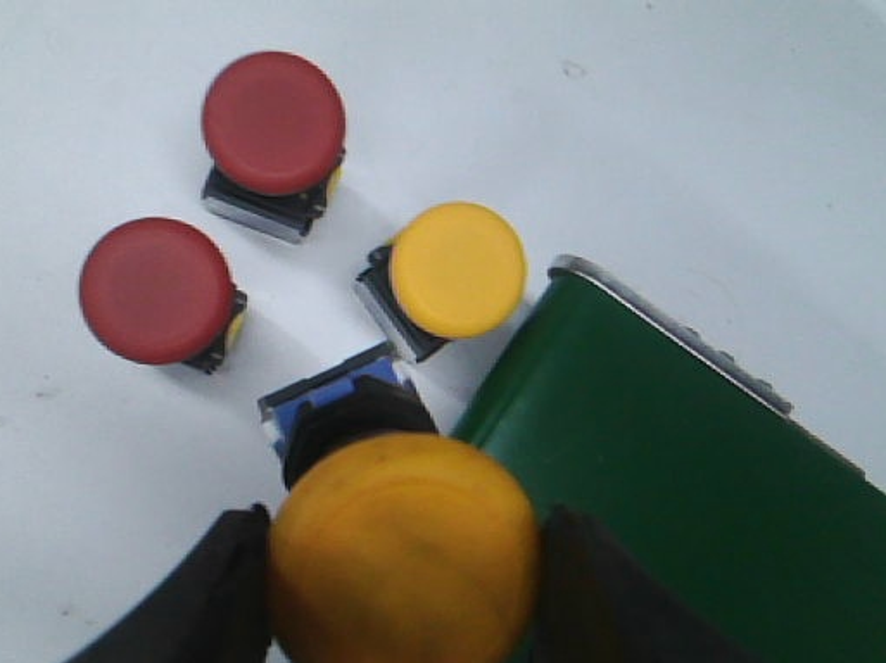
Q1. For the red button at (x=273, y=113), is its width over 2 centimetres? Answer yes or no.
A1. Yes.

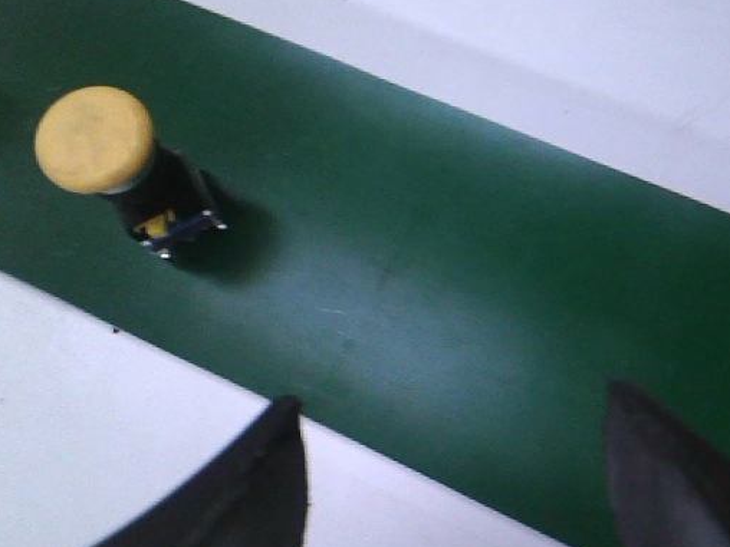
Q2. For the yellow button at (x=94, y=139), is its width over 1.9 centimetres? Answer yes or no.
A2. Yes.

